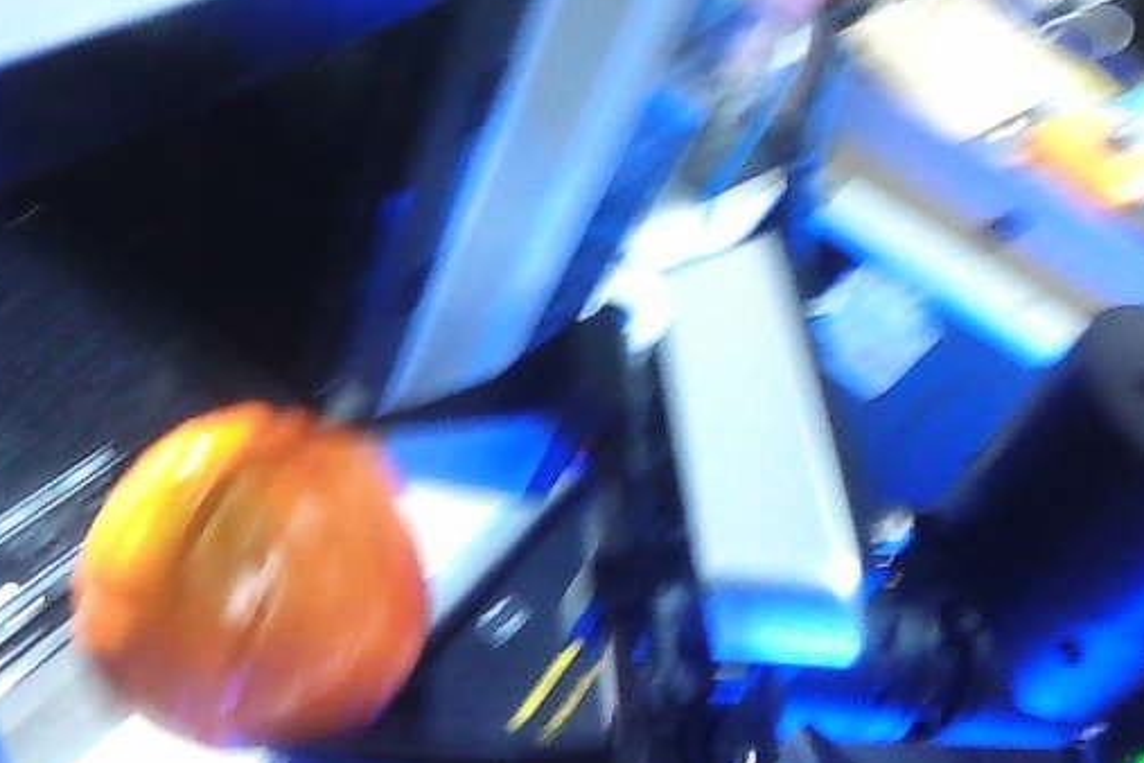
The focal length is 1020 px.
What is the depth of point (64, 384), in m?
0.351
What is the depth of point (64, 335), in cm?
36.4
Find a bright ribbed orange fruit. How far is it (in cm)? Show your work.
Location: (249, 590)
Edge pixels: (76, 630), (407, 533)
Apparent span = √((407 - 76)² + (630 - 533)²) = 345 px
Actual span ≈ 6.9 cm
Depth = focal length × actual span / apparent span = 1020 × 6.9 / 345 = 20.4 cm
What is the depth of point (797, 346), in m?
0.166
